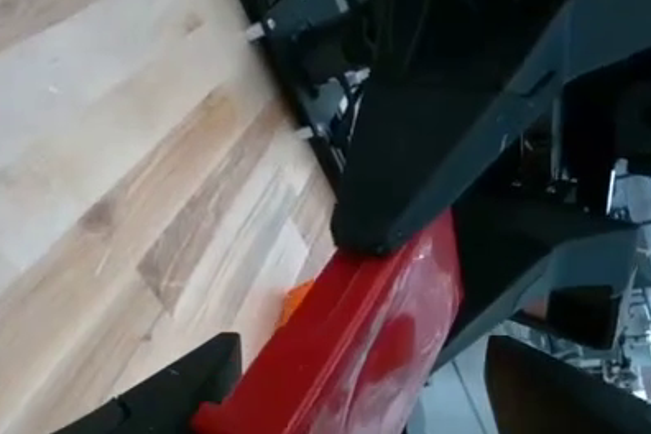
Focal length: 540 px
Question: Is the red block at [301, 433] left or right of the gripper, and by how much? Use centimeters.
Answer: That's 1.2cm left.

